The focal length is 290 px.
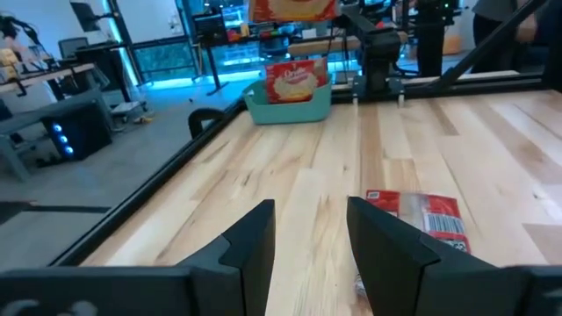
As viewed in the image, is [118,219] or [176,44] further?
[176,44]

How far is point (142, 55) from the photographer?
4.679 metres

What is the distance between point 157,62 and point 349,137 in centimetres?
498.6

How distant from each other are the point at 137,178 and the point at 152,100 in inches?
103.10

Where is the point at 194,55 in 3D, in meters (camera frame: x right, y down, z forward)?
(-1.426, -1.690, 4.538)

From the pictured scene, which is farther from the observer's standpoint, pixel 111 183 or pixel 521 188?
pixel 111 183

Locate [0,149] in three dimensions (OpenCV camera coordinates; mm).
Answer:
(-2744, -112, 2731)

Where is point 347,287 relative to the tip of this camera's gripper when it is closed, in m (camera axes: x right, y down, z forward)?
(0.049, 0.097, 0.151)

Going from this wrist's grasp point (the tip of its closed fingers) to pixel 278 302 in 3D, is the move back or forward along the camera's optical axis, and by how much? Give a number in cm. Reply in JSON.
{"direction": "forward", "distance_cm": 14.7}

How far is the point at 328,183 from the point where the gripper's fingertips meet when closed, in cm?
31.3

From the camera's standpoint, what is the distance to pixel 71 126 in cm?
308.7

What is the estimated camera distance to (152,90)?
16.660 feet

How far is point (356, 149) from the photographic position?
0.500m

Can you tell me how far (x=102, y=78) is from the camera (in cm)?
373.9

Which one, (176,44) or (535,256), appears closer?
(535,256)

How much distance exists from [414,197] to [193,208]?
29.7 cm

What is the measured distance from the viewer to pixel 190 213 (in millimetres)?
403

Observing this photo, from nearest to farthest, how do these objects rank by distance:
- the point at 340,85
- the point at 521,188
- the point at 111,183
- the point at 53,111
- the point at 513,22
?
the point at 521,188 < the point at 513,22 < the point at 340,85 < the point at 111,183 < the point at 53,111

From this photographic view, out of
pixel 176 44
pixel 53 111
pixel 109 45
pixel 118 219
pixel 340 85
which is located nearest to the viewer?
pixel 118 219

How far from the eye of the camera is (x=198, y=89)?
4549 millimetres

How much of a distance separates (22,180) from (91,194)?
1130mm

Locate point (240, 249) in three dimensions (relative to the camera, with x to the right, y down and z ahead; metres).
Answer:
(-0.010, 0.021, 0.066)

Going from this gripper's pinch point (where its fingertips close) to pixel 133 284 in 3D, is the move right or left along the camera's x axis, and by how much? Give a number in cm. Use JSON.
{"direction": "left", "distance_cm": 2.9}

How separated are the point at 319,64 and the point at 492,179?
433 millimetres

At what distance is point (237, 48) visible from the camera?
170.45 inches

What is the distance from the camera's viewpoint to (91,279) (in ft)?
0.117

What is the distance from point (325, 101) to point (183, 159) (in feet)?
1.049
